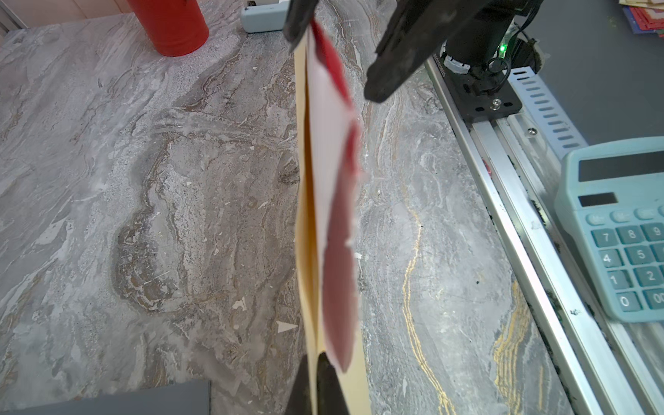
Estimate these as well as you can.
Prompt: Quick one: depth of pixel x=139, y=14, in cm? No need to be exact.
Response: Its depth is about 36 cm.

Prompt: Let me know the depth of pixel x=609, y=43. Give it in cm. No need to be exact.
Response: About 38 cm.

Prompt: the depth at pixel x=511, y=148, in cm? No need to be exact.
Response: About 31 cm.

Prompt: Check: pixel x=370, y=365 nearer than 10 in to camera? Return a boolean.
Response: True

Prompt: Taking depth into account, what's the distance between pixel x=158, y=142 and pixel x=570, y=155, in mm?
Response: Roughly 456 mm.

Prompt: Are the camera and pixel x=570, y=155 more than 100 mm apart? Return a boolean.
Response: True

